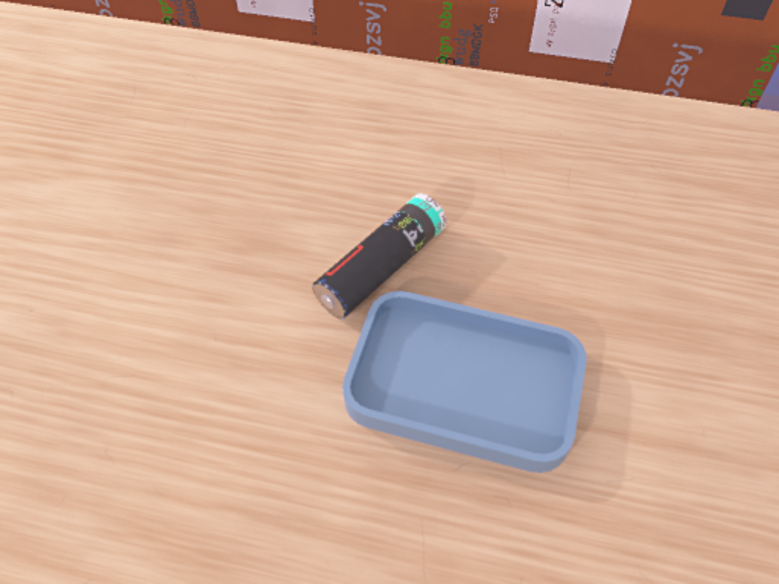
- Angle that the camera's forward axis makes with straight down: 35°
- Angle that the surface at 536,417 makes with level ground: 0°
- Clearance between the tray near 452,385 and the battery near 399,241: 5 millimetres
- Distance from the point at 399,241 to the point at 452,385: 71 millimetres
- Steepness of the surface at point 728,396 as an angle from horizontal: 0°
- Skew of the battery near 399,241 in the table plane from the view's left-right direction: 48°
